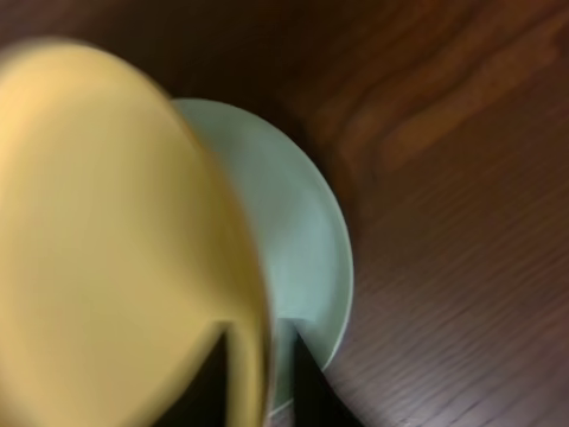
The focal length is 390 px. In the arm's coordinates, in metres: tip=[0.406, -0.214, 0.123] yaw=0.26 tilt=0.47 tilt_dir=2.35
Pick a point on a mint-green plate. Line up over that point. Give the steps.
Mint-green plate: at (296, 221)
Going straight down, the gripper lands at: (310, 269)
Error right in the picture ≈ -0.007 m
Error up in the picture ≈ 0.027 m
Picture right, in the arm's axes = (cos(yaw), sin(yaw)) = (cos(0.26), sin(0.26)) = (0.966, 0.257)
Picture up, in the arm's axes = (-sin(yaw), cos(yaw)) = (-0.257, 0.966)
Move = error right · picture right + error up · picture up = -0.007 · (0.966, 0.257) + 0.027 · (-0.257, 0.966) = (-0.014, 0.024) m
Target = tip + move = (0.406, -0.214) + (-0.014, 0.024) = (0.392, -0.190) m
Length of the move = √((-0.014)² + 0.024²) = 0.028 m
Lined up before moving (within 0.02 m)? 0.028 ≥ 0.02, so no
